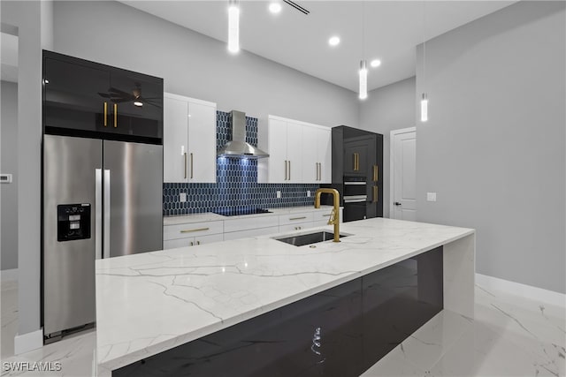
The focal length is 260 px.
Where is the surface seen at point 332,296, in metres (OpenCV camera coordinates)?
(0.28, 0.61, 1.46)

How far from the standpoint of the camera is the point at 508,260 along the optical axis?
118 inches

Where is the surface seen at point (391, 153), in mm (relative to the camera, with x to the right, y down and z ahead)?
(2103, -687, 5043)

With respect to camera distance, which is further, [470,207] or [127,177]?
[470,207]

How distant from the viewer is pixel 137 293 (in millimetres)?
960

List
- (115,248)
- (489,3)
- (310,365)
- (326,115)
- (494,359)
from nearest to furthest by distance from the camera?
(310,365), (494,359), (115,248), (489,3), (326,115)

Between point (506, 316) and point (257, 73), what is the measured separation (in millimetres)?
4257

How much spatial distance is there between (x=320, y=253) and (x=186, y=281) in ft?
2.44

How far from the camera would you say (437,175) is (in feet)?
11.8

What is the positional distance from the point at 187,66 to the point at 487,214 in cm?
421

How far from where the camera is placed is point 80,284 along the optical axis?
2145 millimetres

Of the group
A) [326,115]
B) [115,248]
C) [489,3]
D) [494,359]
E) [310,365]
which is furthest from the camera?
[326,115]

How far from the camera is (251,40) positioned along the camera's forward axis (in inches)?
143

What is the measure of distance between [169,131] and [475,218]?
385cm

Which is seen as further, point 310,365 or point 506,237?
point 506,237

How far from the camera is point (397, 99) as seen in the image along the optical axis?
502cm

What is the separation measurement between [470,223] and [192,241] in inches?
134

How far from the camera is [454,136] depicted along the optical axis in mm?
3416

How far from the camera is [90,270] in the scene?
7.17 ft

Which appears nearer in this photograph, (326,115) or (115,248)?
(115,248)

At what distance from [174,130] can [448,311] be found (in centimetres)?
343

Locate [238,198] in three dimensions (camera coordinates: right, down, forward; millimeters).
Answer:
(-660, 144, 3842)

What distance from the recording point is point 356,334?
64.0 inches
